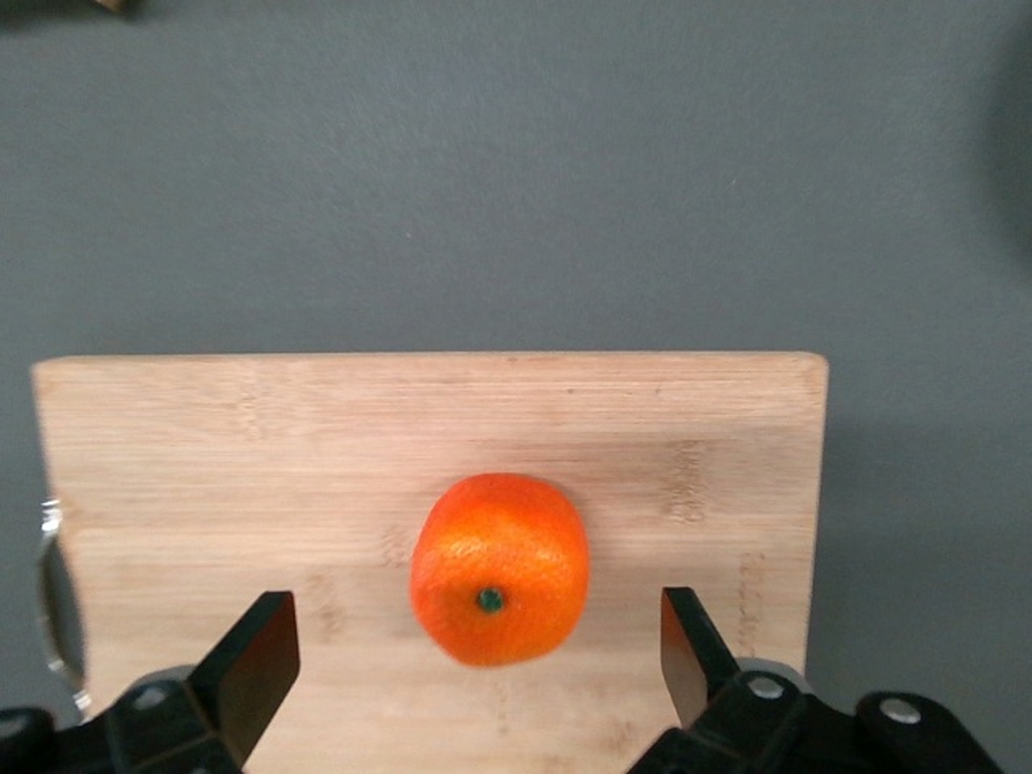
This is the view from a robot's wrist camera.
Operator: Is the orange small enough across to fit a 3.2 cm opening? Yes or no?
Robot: no
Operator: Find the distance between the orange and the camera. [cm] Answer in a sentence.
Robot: From the viewpoint of this photo, the orange is 21.3 cm away.
